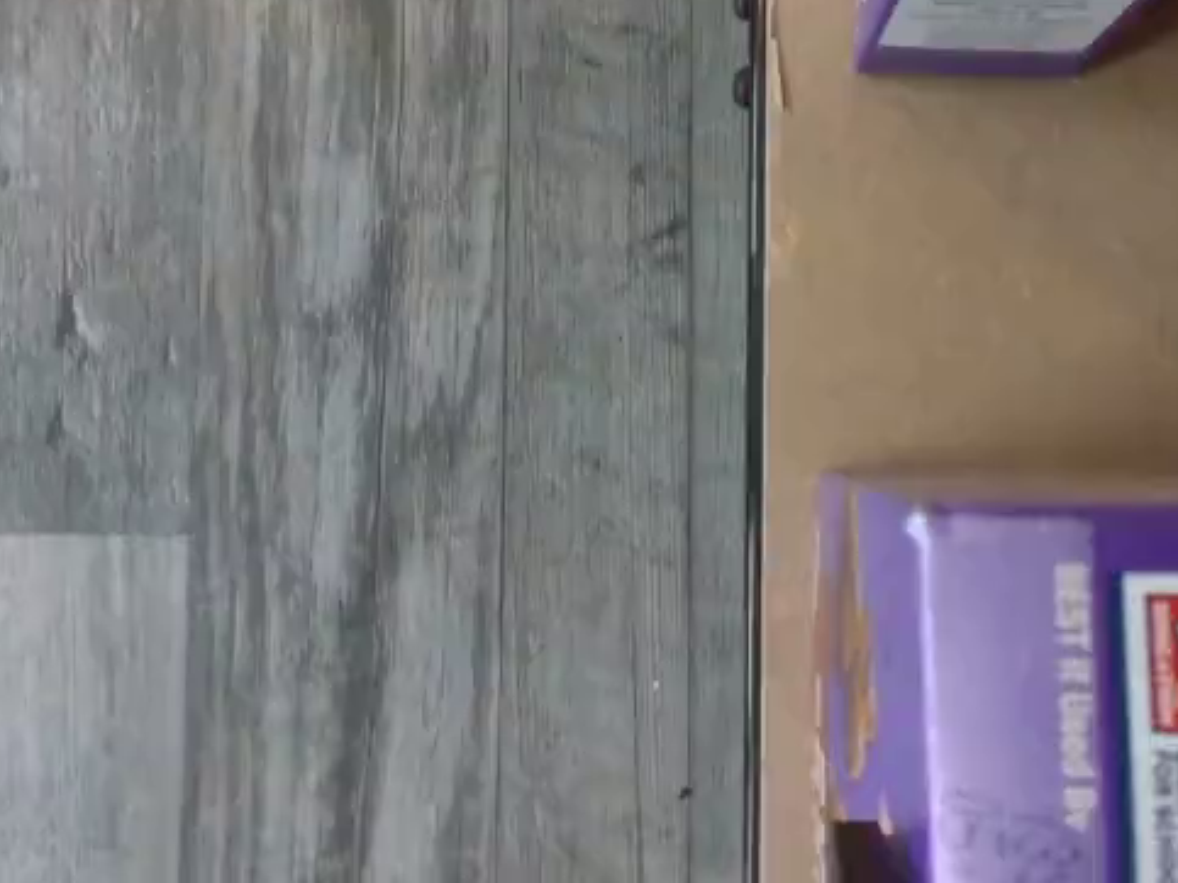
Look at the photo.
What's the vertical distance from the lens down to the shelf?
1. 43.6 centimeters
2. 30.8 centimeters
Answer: 2
